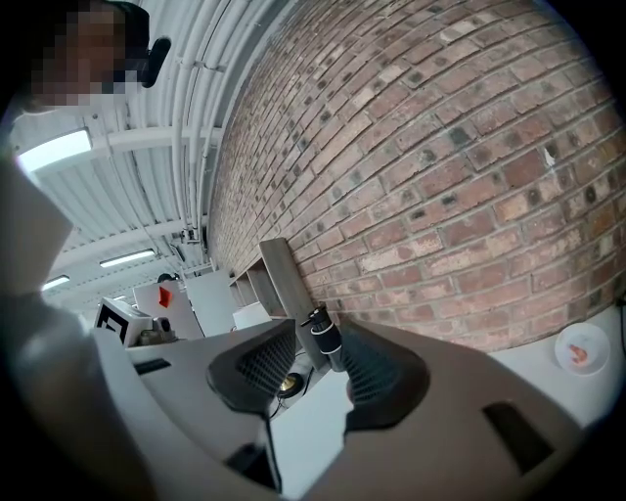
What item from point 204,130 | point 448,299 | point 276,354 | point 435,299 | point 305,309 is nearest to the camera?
point 276,354

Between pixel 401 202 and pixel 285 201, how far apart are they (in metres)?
0.460

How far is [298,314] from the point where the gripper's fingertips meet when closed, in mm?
522

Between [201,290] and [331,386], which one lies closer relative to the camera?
[331,386]

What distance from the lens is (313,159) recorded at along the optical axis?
45.5 cm

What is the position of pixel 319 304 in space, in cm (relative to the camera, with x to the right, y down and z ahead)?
(0.9, 24.4, 62.2)

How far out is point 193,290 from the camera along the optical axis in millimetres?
1202

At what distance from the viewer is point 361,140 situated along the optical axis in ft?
1.090

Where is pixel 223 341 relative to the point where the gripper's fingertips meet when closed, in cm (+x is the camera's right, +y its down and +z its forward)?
(-3.9, -0.7, -4.8)

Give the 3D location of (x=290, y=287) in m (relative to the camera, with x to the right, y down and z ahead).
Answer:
(-0.110, 0.161, 0.603)

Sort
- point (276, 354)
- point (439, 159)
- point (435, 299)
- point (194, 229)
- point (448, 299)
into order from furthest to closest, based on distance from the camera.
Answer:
point (194, 229)
point (435, 299)
point (448, 299)
point (439, 159)
point (276, 354)

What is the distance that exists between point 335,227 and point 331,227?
19mm

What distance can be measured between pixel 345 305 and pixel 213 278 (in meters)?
1.524

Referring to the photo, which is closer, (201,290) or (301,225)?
(301,225)

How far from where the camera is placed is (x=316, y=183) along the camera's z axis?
473mm

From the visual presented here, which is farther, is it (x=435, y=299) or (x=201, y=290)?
(x=201, y=290)

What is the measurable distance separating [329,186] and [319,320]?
1.452 feet

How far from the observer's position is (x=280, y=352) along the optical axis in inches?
3.29

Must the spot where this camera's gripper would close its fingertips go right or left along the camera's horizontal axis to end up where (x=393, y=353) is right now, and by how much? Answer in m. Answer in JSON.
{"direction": "right", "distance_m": 0.041}

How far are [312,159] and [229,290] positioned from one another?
157.2 cm

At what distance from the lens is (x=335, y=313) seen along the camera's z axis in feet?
1.843

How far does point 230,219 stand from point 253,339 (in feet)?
4.708

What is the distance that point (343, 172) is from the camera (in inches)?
15.56

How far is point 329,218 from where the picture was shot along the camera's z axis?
474 millimetres

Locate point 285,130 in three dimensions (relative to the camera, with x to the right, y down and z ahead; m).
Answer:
(-0.133, -0.488, 0.510)

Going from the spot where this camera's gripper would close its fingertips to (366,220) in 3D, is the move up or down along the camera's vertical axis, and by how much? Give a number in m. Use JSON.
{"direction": "up", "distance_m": 0.130}

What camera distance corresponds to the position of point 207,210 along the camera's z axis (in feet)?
7.024
